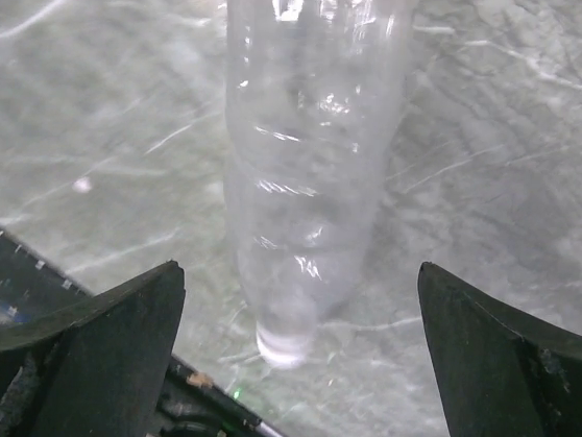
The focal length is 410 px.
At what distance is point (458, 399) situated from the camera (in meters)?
0.104

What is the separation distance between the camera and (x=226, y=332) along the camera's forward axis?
0.276 m

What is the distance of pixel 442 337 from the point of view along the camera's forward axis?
116 millimetres

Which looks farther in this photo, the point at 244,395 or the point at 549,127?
the point at 244,395

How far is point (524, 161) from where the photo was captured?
0.602 feet

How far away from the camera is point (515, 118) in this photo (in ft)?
0.575

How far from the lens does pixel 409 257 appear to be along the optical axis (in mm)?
220

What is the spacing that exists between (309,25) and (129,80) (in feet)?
0.305

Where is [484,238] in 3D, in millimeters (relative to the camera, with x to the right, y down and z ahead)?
(100, 10, 205)

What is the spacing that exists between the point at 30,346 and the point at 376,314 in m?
0.197

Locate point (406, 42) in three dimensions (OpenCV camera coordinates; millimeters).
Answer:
(49, -75, 171)

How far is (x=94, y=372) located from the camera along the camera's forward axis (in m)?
0.092

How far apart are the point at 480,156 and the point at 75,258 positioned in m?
0.249

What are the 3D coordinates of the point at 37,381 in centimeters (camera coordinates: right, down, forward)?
(-4.4, 2.8, 7.3)

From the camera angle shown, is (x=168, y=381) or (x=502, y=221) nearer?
(x=502, y=221)

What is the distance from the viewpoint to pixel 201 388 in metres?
0.308

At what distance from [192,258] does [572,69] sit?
21.5cm

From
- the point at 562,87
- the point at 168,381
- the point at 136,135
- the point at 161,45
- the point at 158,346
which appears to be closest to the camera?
the point at 158,346

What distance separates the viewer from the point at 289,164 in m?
0.208

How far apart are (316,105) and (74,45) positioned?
121 mm

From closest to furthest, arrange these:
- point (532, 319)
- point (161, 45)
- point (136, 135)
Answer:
point (532, 319) < point (161, 45) < point (136, 135)

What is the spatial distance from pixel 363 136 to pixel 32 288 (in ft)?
0.821

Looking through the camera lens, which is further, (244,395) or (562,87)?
(244,395)
